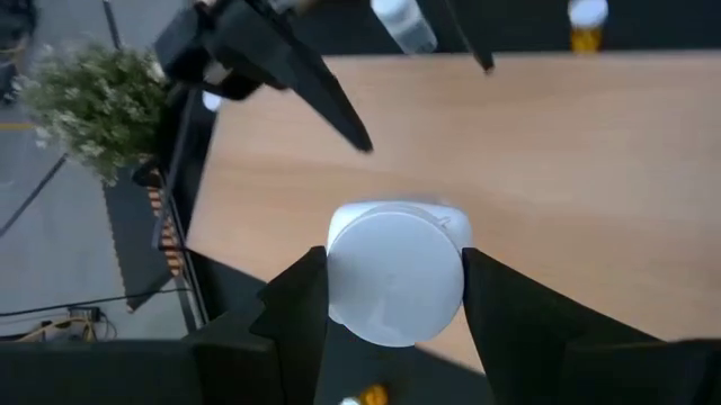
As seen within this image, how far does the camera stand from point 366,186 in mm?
272

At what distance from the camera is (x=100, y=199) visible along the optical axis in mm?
2469

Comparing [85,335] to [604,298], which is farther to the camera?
[85,335]

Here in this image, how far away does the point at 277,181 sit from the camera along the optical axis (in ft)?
1.039

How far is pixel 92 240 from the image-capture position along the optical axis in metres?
2.451

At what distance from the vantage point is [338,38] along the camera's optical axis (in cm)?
49.8

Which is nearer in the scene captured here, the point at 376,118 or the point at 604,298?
the point at 604,298

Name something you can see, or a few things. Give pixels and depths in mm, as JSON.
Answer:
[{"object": "white bottle", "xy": [394, 270], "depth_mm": 101}]

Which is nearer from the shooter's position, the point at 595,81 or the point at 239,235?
the point at 595,81

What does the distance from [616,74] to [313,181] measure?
213 millimetres

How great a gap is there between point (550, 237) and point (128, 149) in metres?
0.528

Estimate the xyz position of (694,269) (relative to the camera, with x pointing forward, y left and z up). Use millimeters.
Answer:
(174, -160, -31)

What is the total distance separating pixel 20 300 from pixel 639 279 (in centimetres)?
394.1

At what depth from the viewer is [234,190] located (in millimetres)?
342

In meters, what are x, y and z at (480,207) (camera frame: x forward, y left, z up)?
(0.229, -0.073, -0.001)

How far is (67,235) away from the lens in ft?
8.641

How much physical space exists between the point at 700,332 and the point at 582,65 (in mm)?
151

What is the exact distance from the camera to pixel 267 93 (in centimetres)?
33.9
